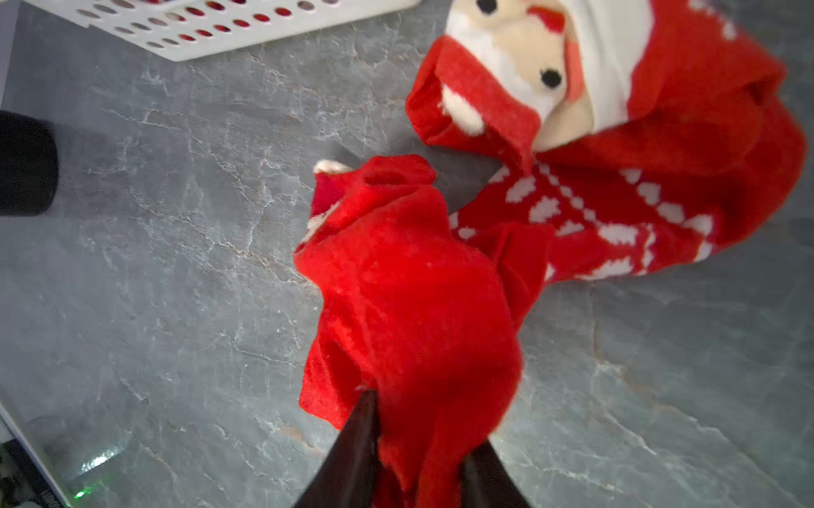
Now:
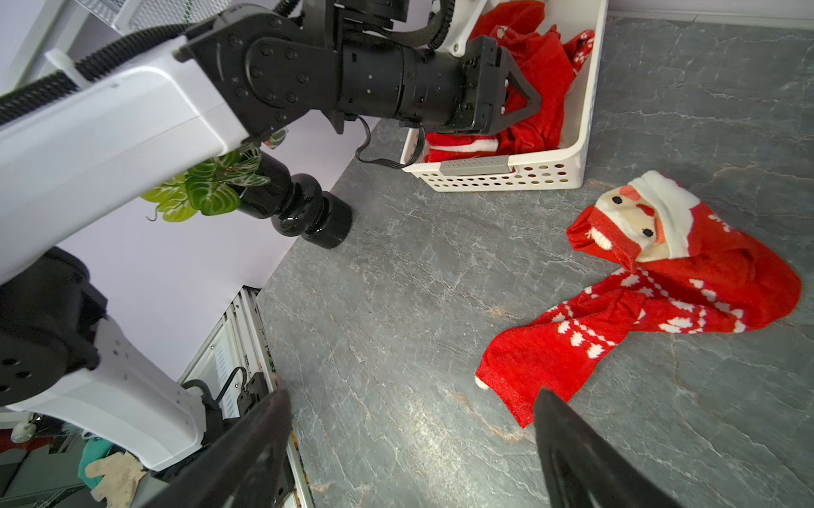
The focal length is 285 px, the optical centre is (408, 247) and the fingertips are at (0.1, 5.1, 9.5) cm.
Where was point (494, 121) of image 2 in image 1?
out of view
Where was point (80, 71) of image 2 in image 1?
out of view
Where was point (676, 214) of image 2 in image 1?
[611, 16]
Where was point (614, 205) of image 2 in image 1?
[482, 18]
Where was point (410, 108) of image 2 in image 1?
out of view
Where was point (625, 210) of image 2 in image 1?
[504, 28]
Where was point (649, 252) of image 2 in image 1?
[554, 125]
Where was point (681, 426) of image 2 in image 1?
[601, 420]
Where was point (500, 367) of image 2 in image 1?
[330, 387]
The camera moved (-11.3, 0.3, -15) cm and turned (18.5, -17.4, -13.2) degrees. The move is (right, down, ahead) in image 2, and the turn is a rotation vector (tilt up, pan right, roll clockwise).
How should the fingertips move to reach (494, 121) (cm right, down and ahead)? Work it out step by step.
In image 1: out of view, so can't triangulate
Depth by eye ≈ 23.0 cm
Right of the camera ≈ 6.9 cm
Down from the camera ≈ -9.4 cm
Offset = (right, down, depth) - fingertips = (6.9, -9.4, 23.0) - (0.1, 5.1, 9.5) = (6.8, -14.5, 13.5) cm
Between the fingers? no
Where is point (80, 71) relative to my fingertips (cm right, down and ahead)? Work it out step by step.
In image 1: out of view, so can't triangulate
Depth by eye ≈ 15.2 cm
Right of the camera ≈ -17.5 cm
Down from the camera ≈ -8.7 cm
Offset = (right, down, depth) - fingertips = (-17.5, -8.7, 15.2) - (0.1, 5.1, 9.5) = (-17.6, -13.8, 5.7) cm
Between the fingers? no
